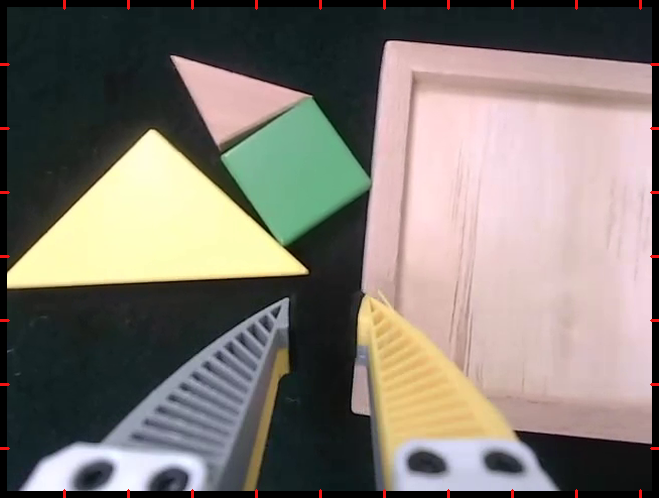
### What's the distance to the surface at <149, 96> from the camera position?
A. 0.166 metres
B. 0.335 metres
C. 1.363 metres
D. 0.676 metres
A

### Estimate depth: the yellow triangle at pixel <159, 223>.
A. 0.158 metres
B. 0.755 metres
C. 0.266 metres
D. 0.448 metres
A

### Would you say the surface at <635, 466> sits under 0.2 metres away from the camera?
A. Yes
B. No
A

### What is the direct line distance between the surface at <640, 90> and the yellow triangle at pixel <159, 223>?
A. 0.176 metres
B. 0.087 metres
A

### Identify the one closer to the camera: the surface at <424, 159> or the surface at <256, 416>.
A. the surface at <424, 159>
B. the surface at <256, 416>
B

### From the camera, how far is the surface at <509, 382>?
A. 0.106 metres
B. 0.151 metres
B

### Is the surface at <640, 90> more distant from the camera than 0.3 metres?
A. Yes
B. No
B

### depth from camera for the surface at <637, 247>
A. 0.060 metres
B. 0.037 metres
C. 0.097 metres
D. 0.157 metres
D

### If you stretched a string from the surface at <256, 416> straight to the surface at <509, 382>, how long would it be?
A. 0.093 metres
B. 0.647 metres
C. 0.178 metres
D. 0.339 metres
A

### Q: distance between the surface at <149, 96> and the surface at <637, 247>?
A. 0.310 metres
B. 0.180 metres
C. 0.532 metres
B

